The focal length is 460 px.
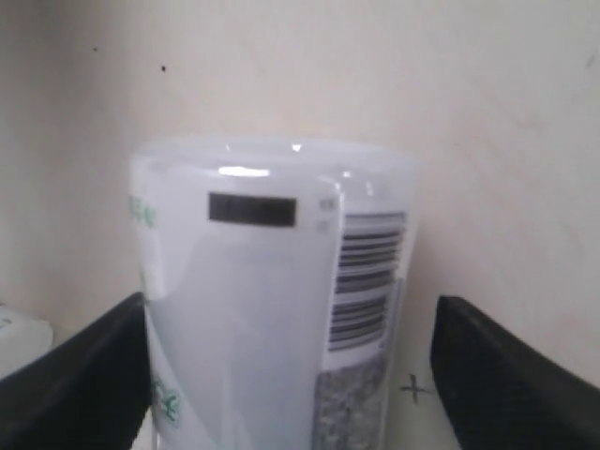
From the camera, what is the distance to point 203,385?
84 mm

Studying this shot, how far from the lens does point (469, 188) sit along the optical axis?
13.1 centimetres

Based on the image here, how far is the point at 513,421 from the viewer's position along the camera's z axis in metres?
0.081

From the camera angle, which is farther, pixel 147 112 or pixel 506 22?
pixel 147 112

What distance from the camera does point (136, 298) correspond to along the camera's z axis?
0.357 feet

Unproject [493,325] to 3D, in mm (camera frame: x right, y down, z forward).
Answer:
(42, 26, 99)

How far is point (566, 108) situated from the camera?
0.405 feet

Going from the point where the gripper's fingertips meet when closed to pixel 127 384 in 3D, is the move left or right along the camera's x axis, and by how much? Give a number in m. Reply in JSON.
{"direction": "left", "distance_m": 0.037}

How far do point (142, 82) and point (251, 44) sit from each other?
3.6 cm

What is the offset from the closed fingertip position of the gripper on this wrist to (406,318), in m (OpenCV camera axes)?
(0.031, 0.003, 0.021)

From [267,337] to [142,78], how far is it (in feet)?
0.321

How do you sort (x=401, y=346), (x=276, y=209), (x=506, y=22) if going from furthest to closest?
1. (x=401, y=346)
2. (x=506, y=22)
3. (x=276, y=209)

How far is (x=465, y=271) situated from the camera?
13.6 cm

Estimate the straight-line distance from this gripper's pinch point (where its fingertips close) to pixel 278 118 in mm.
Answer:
60

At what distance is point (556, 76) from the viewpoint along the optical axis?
4.83 inches

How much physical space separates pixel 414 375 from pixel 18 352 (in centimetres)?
12.0

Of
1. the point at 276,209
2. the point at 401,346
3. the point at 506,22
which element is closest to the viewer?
the point at 276,209

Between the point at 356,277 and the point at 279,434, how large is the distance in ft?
0.106

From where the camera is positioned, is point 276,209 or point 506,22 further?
point 506,22

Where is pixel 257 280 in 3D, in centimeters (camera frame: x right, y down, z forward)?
(-0.7, 1.3, 7.6)

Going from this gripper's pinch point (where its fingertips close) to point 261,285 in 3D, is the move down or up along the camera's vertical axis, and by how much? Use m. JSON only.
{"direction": "up", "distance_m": 0.018}

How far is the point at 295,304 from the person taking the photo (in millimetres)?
78

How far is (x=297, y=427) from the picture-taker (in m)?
0.085

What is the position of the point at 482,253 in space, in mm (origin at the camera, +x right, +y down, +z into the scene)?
(53, 14, 134)

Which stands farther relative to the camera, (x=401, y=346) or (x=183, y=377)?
(x=401, y=346)

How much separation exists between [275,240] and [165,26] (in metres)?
0.094

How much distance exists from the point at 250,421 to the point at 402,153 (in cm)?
8.2
